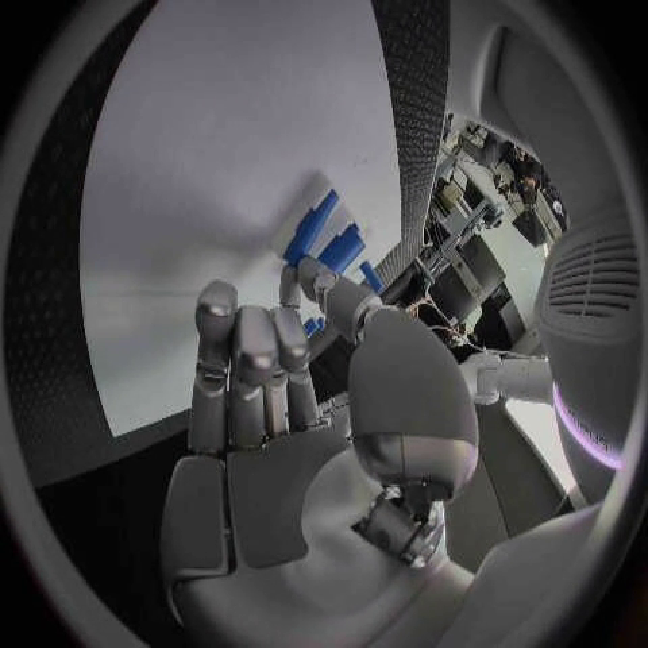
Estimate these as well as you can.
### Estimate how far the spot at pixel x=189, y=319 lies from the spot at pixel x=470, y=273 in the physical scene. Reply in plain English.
The distance is about 132.1 cm.

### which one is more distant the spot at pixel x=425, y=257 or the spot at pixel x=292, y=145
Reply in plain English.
The spot at pixel x=425, y=257 is the more distant one.

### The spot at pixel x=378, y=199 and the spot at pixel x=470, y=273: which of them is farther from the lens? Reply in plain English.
The spot at pixel x=470, y=273 is further.

